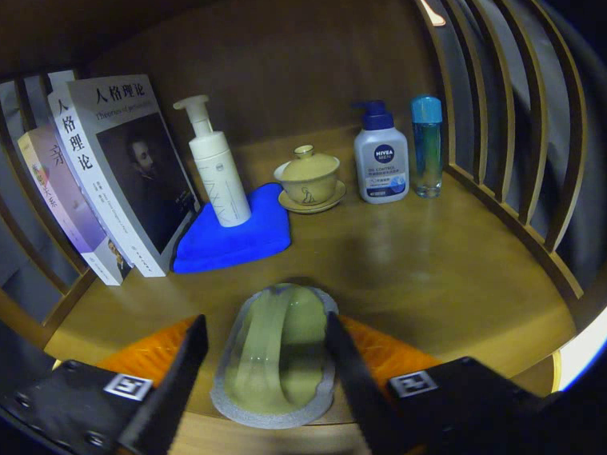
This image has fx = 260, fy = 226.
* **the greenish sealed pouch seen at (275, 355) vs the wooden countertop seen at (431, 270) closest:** The greenish sealed pouch.
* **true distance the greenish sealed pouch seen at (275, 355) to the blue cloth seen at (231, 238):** 18.1 centimeters.
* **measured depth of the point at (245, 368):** 11.1 centimeters.
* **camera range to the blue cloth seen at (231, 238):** 27.3 centimeters.
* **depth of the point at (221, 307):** 22.0 centimeters.
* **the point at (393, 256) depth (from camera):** 24.1 centimeters.
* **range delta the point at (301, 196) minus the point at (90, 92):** 14.9 centimeters.
